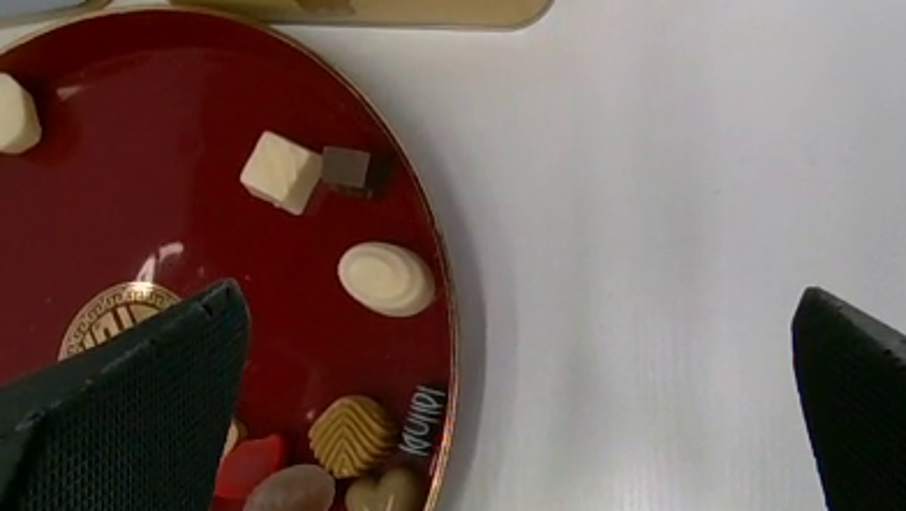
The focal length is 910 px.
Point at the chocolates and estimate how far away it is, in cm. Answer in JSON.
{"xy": [387, 278], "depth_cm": 34.4}
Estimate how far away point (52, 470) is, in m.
0.09
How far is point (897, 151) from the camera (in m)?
0.33
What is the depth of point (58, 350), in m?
0.39
